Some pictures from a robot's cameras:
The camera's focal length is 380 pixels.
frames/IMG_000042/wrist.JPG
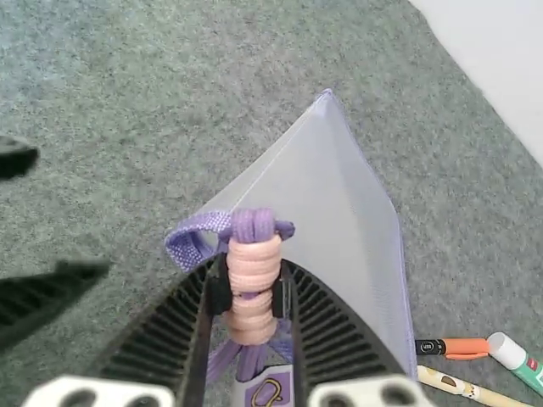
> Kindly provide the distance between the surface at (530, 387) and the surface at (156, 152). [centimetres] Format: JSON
{"value_cm": 34.6}
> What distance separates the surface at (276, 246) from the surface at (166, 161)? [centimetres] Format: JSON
{"value_cm": 21.6}
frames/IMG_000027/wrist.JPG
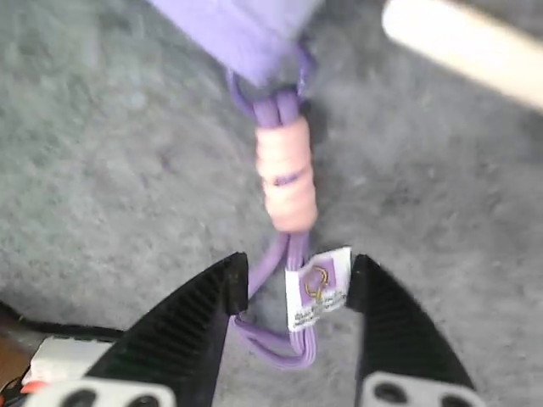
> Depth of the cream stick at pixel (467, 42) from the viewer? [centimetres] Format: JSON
{"value_cm": 8.9}
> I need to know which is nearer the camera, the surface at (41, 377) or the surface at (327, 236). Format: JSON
{"value": "surface at (327, 236)"}
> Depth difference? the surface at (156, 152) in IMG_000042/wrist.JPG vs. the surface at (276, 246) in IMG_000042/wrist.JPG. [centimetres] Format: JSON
{"value_cm": 19.3}
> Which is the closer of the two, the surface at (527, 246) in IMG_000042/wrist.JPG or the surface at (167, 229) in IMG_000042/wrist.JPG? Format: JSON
{"value": "surface at (167, 229) in IMG_000042/wrist.JPG"}
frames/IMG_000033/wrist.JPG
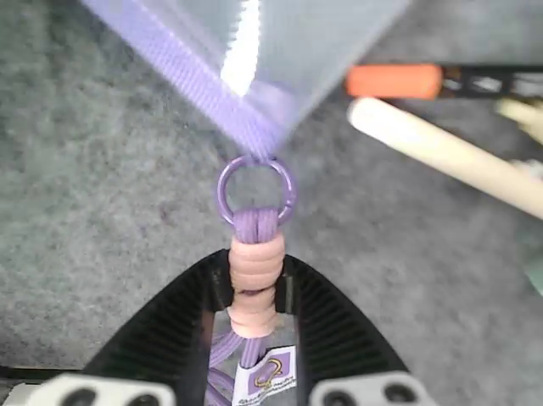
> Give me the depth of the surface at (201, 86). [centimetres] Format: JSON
{"value_cm": 9.7}
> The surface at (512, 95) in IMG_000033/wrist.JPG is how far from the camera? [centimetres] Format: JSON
{"value_cm": 11.6}
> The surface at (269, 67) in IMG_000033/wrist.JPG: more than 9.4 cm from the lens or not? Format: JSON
{"value": true}
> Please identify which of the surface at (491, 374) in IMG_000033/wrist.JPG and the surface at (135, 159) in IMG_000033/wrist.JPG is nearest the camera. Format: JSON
{"value": "surface at (135, 159) in IMG_000033/wrist.JPG"}
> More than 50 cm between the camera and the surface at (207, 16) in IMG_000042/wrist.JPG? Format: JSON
{"value": false}
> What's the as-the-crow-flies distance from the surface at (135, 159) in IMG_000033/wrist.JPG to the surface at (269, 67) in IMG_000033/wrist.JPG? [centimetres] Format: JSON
{"value_cm": 6.2}
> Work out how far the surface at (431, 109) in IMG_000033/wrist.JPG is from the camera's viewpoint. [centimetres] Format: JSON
{"value_cm": 13.0}
